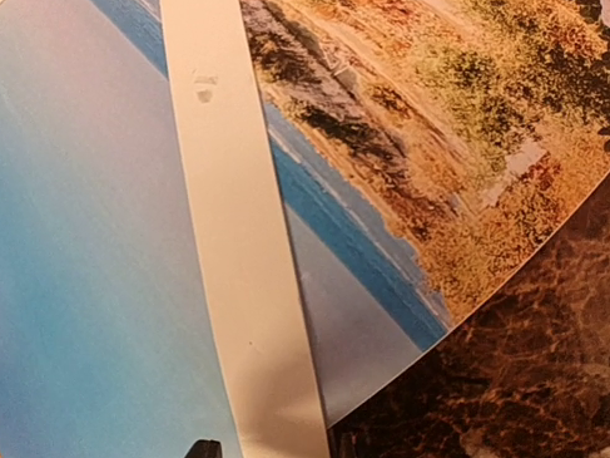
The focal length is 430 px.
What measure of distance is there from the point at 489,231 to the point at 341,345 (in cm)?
4.2

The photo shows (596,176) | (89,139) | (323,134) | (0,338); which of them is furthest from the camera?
(0,338)

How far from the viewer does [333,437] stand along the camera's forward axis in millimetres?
97

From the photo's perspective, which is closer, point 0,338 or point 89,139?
point 89,139

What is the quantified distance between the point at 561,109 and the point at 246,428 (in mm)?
109

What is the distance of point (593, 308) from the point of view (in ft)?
0.253

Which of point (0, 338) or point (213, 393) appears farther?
point (0, 338)

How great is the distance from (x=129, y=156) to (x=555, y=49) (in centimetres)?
11.4

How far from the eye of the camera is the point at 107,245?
121 millimetres

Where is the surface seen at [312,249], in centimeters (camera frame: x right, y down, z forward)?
(0.2, 0.5, 9.8)

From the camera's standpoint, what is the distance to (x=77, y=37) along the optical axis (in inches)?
4.95

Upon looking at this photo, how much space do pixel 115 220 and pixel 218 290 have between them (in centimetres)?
4.1

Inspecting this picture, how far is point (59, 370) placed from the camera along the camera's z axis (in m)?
0.132

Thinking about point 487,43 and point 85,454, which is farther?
point 85,454

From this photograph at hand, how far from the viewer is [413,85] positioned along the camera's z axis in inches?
3.50

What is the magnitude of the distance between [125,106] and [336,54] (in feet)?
0.213

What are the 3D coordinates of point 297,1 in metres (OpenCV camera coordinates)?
(-0.001, -0.057, 0.098)

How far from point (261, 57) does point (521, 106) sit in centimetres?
6.2

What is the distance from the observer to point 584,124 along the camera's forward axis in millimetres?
77

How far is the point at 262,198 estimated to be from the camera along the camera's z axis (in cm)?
10.2

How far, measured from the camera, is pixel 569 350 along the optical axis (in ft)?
0.259

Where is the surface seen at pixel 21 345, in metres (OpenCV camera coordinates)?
(-0.113, 0.046, 0.141)

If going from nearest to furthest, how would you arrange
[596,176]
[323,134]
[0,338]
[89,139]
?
[596,176] → [323,134] → [89,139] → [0,338]
